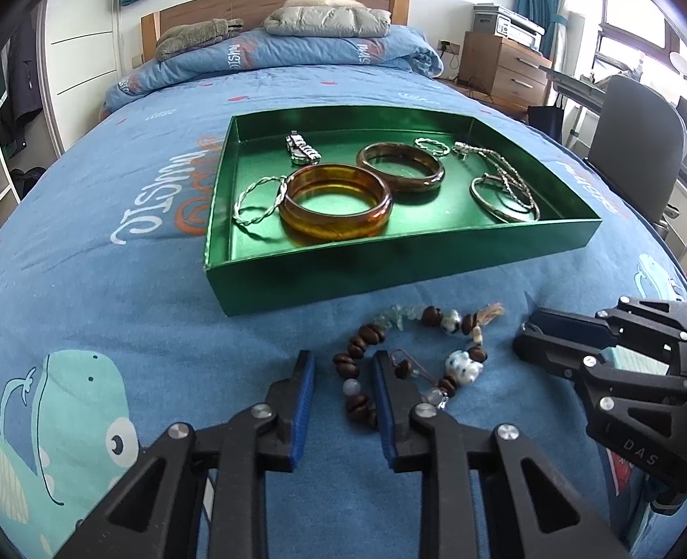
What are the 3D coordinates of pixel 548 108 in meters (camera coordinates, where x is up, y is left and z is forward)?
(1.035, -1.224, 1.078)

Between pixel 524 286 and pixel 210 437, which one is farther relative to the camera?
pixel 524 286

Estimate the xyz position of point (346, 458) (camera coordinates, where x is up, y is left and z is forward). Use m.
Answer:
(-0.069, -0.001, 0.092)

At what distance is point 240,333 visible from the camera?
0.122 m

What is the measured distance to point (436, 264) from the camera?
0.137 meters

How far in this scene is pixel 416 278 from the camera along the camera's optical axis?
14.2 centimetres

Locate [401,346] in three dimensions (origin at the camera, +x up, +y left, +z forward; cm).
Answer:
(-3.0, -2.6, 12.1)

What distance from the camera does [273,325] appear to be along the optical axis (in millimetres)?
126

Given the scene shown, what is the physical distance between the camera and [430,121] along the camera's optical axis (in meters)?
0.289

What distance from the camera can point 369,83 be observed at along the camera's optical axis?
0.604 meters

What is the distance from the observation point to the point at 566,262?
166 mm

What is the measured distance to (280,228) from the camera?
0.543ft

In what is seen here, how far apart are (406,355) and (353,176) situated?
0.440 feet

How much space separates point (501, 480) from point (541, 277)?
0.150 m

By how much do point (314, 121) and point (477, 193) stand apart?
0.180m

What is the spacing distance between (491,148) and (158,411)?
1.293 ft

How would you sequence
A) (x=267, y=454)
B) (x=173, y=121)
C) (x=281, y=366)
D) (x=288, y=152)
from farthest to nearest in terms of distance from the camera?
1. (x=173, y=121)
2. (x=288, y=152)
3. (x=281, y=366)
4. (x=267, y=454)

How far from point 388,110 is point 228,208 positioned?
0.716ft

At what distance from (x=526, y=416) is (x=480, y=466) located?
0.200 ft

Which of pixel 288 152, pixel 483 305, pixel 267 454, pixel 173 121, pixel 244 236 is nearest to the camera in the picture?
pixel 267 454

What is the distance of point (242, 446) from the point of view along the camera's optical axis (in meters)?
0.061

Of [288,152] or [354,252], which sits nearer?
[354,252]

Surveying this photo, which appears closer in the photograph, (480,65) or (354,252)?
(354,252)
